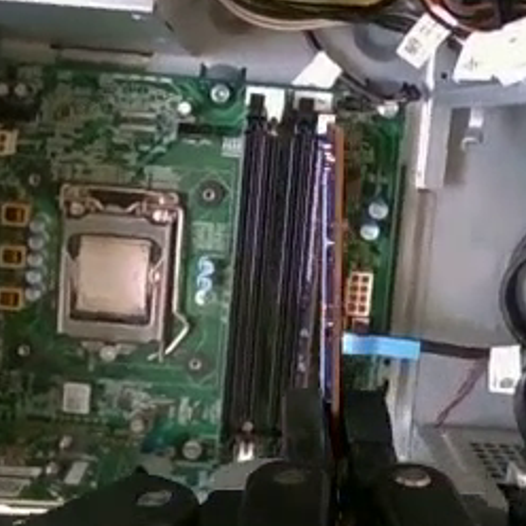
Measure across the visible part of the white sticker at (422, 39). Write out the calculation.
Real span ≈ 2.0 cm
Edges: (403, 59), (439, 23)
Span in the image = √((439 − 403)² + (59 − 23)²) = 51 px
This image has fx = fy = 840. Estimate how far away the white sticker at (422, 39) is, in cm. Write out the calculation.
Depth = focal length × real span ÷ span in the image = 840 × 2.0 ÷ 51 = 32.9 cm
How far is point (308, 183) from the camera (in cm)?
35.5
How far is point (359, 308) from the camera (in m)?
0.359
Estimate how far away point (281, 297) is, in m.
0.361
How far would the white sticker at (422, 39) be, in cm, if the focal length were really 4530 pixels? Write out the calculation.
Depth = focal length × real span ÷ span in the image = 4530 × 2.0 ÷ 51 = 177.6 cm
